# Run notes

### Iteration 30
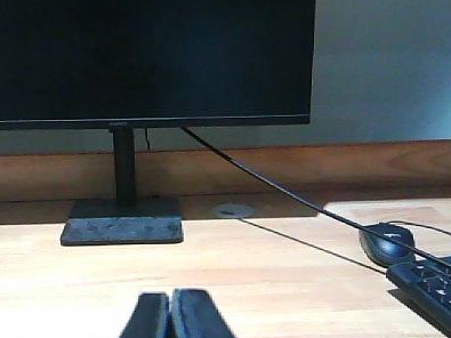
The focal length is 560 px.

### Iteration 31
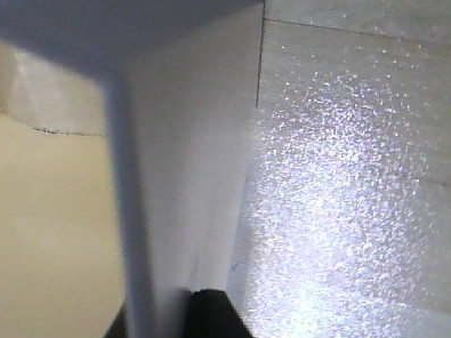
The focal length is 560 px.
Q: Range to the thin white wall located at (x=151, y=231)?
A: 7.0 cm
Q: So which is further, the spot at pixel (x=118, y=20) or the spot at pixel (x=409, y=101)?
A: The spot at pixel (x=409, y=101)
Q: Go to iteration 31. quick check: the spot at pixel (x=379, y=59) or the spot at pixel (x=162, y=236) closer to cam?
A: The spot at pixel (x=162, y=236)
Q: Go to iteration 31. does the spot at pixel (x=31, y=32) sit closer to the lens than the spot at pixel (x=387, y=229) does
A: Yes
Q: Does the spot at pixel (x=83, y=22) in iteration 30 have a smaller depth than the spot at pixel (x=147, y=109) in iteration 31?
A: No
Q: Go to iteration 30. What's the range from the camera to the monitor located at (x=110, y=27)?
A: 78.0 cm
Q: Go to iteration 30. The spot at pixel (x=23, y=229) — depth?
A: 81.6 cm
